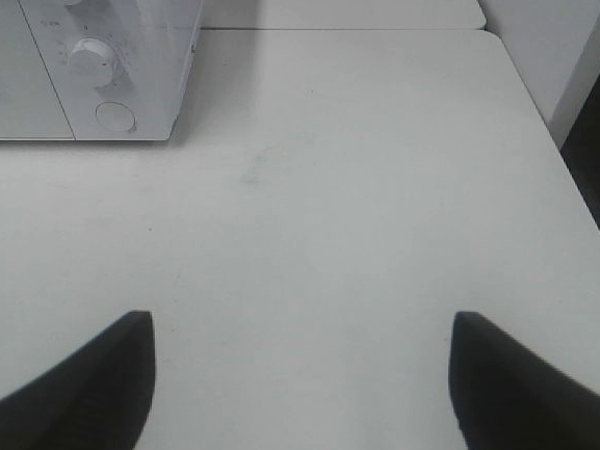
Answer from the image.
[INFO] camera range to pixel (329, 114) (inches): 22.8
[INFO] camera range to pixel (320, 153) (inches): 21.1
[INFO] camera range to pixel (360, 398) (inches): 14.4
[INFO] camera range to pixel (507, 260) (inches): 17.6
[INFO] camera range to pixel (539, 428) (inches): 3.4
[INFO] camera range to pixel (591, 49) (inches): 20.2
